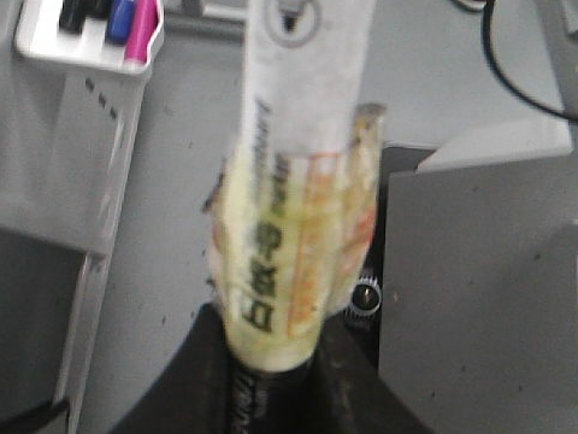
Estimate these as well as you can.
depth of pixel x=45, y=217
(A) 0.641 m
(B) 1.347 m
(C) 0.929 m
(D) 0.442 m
D
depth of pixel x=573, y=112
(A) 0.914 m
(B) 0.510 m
B
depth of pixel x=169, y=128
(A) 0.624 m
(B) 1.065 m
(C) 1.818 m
B
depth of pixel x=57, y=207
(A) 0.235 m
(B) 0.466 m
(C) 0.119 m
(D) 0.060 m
B
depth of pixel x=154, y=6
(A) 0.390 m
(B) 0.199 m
A
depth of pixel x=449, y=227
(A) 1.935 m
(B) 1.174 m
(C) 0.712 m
C
